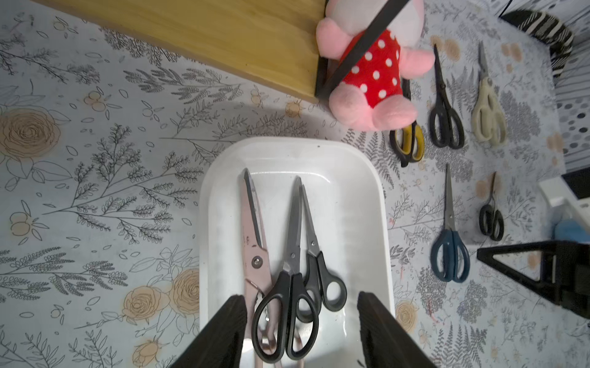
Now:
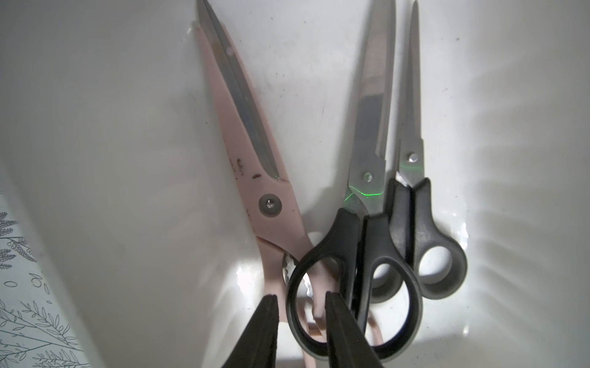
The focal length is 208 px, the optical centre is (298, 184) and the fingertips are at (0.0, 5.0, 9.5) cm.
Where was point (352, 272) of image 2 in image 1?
[286, 304]
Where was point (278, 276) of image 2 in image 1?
[252, 305]
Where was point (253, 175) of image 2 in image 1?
[252, 245]
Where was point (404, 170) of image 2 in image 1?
[311, 249]
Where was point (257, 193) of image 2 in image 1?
[252, 254]
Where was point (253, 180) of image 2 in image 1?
[252, 248]
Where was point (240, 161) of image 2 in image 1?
[248, 237]
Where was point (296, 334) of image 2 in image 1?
[256, 347]
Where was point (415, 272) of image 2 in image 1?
[321, 299]
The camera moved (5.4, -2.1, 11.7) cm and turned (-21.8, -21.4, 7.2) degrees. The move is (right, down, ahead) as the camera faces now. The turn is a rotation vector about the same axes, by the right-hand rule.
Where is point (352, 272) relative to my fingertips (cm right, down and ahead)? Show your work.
In image 1: (286, 304)
Lens distortion: small, but non-square pixels can throw off triangulation
Estimated depth ≈ 10.3 cm
Right of the camera ≈ 2.6 cm
Down from the camera ≈ 4.1 cm
From the fingertips = (right, down, depth) − fingertips = (2.6, 4.1, 10.3) − (0.0, 5.0, 9.5) = (2.6, -0.9, 0.8) cm
Is that point where the fingertips would close? maybe
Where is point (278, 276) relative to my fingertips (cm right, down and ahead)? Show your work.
In image 1: (252, 305)
Lens distortion: small, but non-square pixels can throw off triangulation
Estimated depth ≈ 11.1 cm
Right of the camera ≈ -1.1 cm
Down from the camera ≈ 4.6 cm
From the fingertips = (right, down, depth) − fingertips = (-1.1, 4.6, 11.1) − (0.0, 5.0, 9.5) = (-1.1, -0.4, 1.6) cm
Is that point where the fingertips would close? no
